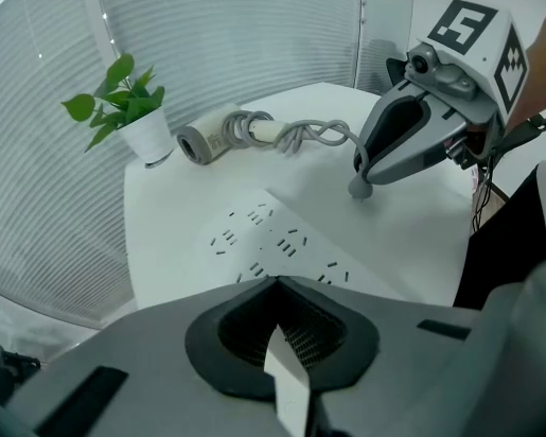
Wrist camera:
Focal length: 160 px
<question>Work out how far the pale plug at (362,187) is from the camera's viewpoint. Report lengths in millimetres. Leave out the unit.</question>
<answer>155</answer>
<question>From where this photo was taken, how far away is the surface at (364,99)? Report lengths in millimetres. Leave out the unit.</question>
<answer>408</answer>
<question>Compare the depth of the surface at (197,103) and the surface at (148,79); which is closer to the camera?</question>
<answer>surface at (148,79)</answer>
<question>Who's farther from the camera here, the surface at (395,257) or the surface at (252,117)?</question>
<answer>surface at (252,117)</answer>
